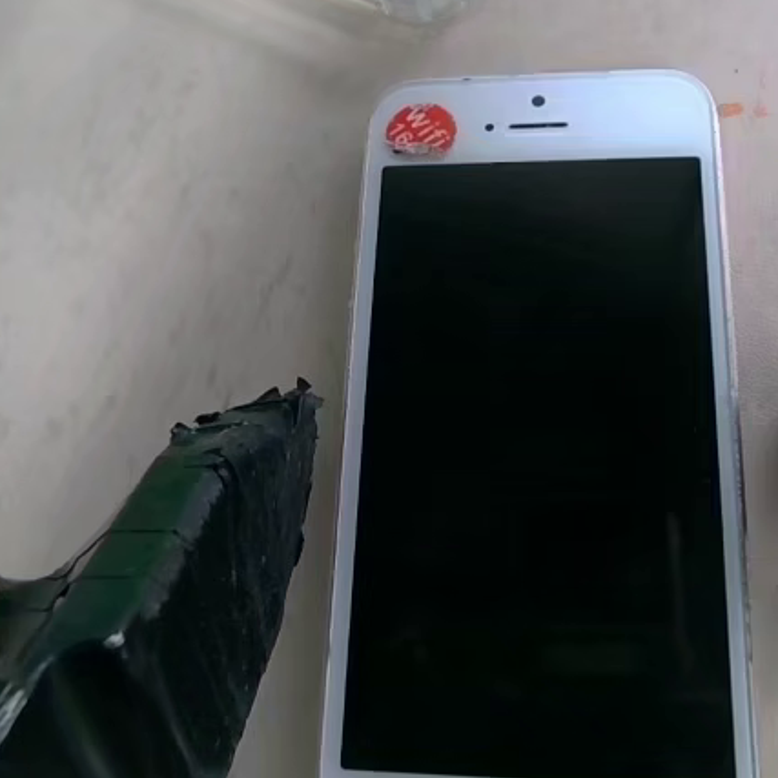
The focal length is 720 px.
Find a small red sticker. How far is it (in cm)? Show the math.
Position in the image: (423, 130)
Endpoints: (387, 130), (456, 130)
Size in the image = 456 - 387 = 69 px
Physical size ≈ 1.1 cm
Depth = focal length × physical size / size in the image = 720 × 1.1 / 69 = 11.5 cm
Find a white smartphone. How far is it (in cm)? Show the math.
Position in the image: (503, 644)
Endpoints: (345, 437), (737, 437)
Size in the image = 737 - 345 = 392 px
Physical size ≈ 5.4 cm
Depth = focal length × physical size / size in the image = 720 × 5.4 / 392 = 9.9 cm
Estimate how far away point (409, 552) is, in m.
0.096
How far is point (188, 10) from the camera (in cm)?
13.6
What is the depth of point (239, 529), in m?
0.072
